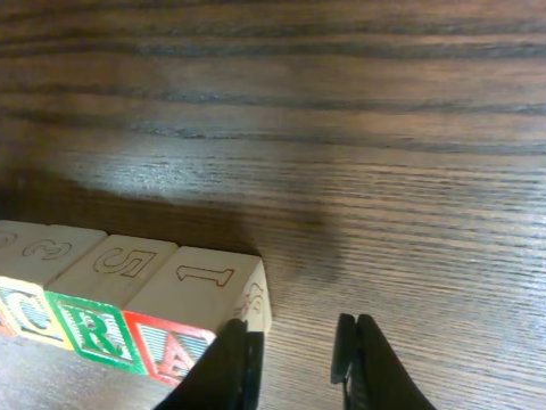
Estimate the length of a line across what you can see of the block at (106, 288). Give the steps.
True span ≈ 4.0 cm
Endpoints: (89, 357), (119, 236)
Apparent span = √((119 - 89)² + (357 - 236)²) = 125 px
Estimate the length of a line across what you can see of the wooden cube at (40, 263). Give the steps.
True span ≈ 3.8 cm
Endpoints: (19, 333), (52, 226)
Apparent span = √((52 - 19)² + (333 - 226)²) = 112 px
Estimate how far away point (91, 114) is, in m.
0.110
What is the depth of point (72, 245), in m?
0.127
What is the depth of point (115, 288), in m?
0.105
